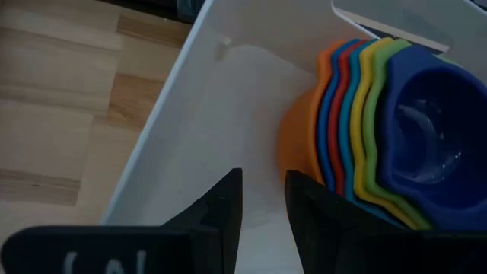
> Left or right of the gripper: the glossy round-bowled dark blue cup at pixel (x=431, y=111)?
Right
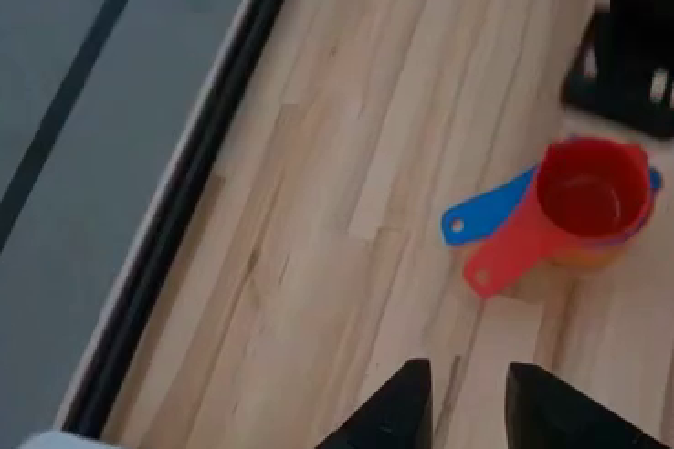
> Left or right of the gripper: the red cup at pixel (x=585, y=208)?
Right
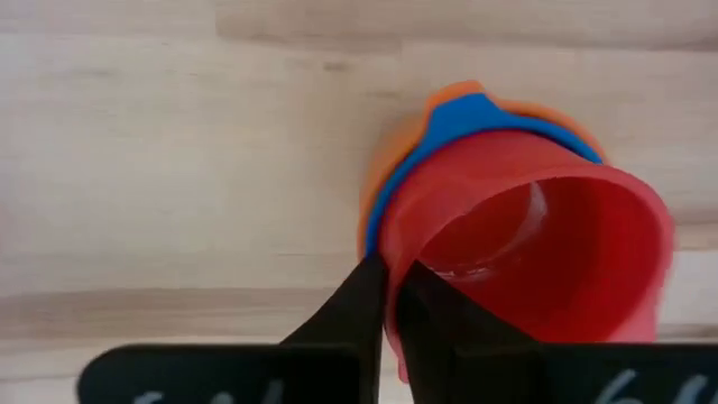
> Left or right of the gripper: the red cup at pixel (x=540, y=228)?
Right
